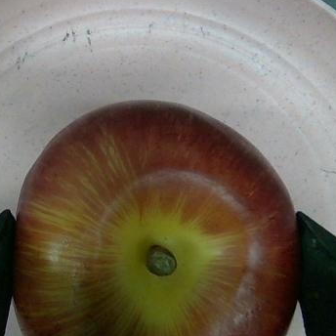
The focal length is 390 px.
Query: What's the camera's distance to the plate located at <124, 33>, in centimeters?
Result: 15.9 centimeters
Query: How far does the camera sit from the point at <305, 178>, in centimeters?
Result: 16.9 centimeters
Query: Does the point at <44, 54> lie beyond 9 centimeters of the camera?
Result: Yes
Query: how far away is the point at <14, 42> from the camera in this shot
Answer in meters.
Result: 0.146 meters
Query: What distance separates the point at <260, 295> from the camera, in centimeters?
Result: 8.7 centimeters
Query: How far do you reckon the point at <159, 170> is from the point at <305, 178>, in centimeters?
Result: 10.1 centimeters
